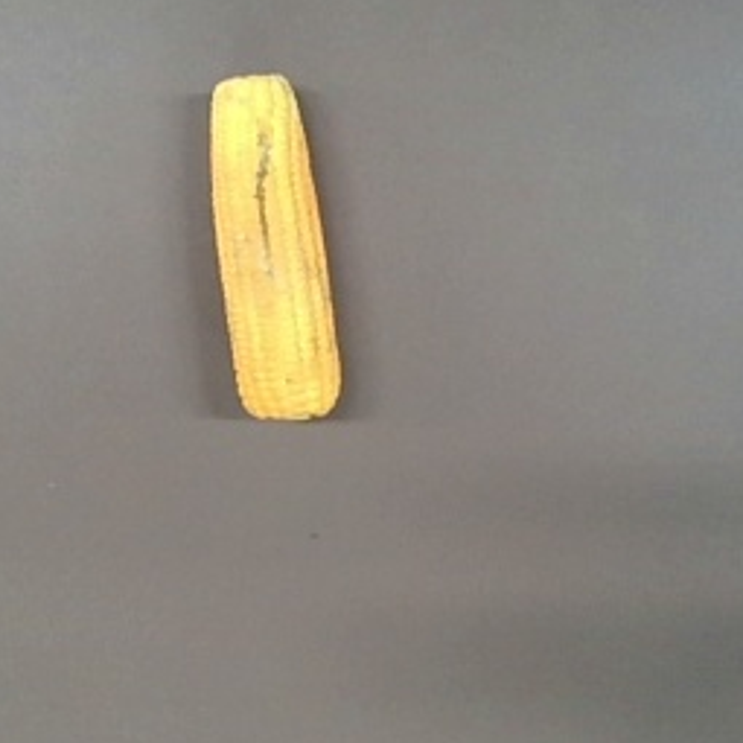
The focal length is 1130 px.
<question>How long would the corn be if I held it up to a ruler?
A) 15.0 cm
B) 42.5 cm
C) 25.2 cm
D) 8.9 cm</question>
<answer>A</answer>
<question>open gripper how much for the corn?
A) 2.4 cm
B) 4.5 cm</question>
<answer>B</answer>
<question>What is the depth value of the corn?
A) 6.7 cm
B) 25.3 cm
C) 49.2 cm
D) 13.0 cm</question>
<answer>C</answer>
